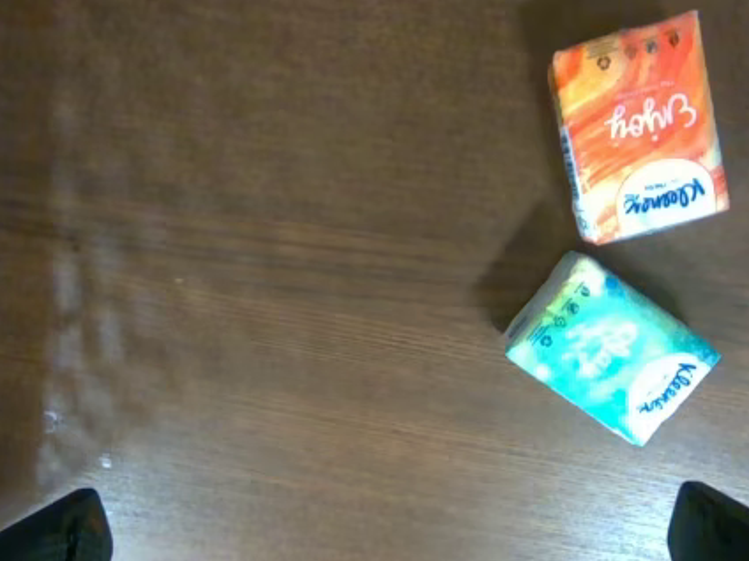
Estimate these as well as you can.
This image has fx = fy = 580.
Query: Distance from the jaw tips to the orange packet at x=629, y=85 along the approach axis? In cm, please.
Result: 15.7
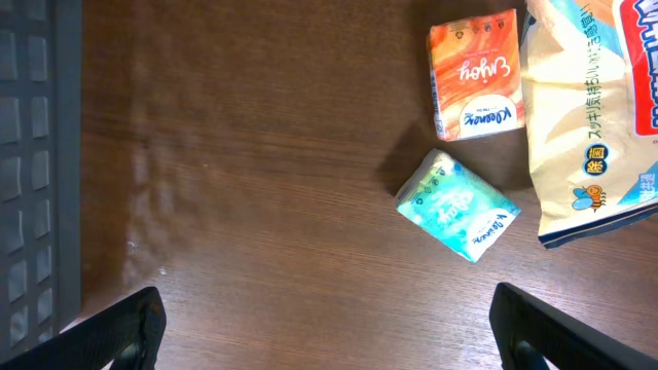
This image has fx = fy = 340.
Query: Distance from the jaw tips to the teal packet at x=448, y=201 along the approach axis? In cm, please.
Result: 13.6
